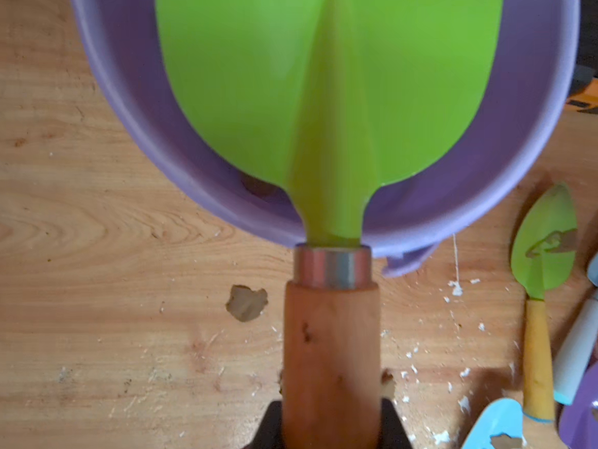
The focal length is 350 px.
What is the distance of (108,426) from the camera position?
0.970 ft

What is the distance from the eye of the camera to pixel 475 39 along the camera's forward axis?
8.0cm

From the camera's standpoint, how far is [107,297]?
296 millimetres

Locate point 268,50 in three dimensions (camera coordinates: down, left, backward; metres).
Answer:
(-0.038, 0.007, -0.080)

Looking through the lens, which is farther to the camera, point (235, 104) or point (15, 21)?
point (15, 21)

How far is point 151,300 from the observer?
0.30m

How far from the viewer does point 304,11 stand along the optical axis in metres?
0.08

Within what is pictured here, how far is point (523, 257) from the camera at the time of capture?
1.102 feet

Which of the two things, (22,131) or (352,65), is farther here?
(22,131)

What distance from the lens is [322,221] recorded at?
77 millimetres

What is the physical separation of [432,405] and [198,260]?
255 millimetres

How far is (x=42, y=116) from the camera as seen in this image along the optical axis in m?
0.29

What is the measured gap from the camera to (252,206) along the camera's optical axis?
132 millimetres

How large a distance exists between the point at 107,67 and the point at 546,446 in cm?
47.2

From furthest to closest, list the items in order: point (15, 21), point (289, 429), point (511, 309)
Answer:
point (511, 309)
point (15, 21)
point (289, 429)

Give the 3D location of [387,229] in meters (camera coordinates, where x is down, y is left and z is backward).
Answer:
(0.002, -0.037, -0.141)

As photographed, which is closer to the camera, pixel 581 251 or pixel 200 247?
pixel 200 247

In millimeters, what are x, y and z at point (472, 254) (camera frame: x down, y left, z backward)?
(28, -174, -333)

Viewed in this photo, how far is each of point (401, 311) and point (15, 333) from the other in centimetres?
32.0

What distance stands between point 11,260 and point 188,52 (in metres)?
0.29

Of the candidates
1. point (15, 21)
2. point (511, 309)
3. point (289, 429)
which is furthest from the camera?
point (511, 309)

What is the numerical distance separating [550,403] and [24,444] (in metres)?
0.45

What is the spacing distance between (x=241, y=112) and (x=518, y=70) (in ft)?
0.51
